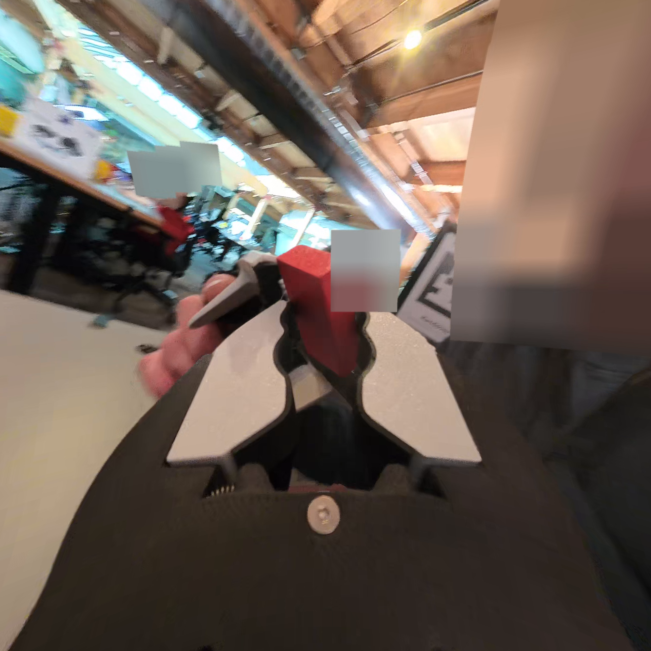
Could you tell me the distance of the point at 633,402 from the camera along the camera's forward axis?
0.712 feet

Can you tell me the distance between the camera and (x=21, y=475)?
0.194m

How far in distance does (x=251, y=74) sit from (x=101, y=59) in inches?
147.28

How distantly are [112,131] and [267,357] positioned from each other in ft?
23.186

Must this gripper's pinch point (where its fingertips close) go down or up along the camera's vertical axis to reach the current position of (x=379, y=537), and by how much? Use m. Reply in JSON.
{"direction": "down", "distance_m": 0.046}

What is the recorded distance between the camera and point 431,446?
6.4 cm

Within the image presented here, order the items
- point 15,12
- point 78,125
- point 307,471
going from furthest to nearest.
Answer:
point 15,12
point 78,125
point 307,471

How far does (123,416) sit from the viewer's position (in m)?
0.285

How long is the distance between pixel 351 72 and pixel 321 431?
436.1cm

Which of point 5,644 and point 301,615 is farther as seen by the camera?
point 5,644

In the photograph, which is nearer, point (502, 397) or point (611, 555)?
point (611, 555)

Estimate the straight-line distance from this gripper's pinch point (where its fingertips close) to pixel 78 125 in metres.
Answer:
1.720

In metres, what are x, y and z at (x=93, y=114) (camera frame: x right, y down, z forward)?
(-2.353, -2.143, 2.769)

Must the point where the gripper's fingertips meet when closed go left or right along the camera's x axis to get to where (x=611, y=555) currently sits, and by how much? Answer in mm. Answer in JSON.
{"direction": "right", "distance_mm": 180}

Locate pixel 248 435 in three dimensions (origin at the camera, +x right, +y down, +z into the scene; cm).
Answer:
(-1.9, 2.7, 6.6)

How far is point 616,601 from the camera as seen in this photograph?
0.524 ft

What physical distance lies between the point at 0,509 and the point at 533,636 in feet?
0.918

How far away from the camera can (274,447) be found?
0.229 feet

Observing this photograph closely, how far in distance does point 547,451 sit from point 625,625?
10.2cm

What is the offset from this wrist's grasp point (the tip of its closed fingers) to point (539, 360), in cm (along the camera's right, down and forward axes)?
(22.5, 4.8, 14.4)

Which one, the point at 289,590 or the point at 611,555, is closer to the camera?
the point at 289,590

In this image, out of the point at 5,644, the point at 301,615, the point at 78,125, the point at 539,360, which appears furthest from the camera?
the point at 78,125

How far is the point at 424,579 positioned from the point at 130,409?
34.8 centimetres

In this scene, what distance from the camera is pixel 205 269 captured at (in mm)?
4998

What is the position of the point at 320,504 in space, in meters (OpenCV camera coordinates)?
(-0.001, 0.033, 0.051)

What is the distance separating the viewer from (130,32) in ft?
15.866

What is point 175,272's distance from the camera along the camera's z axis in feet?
6.850
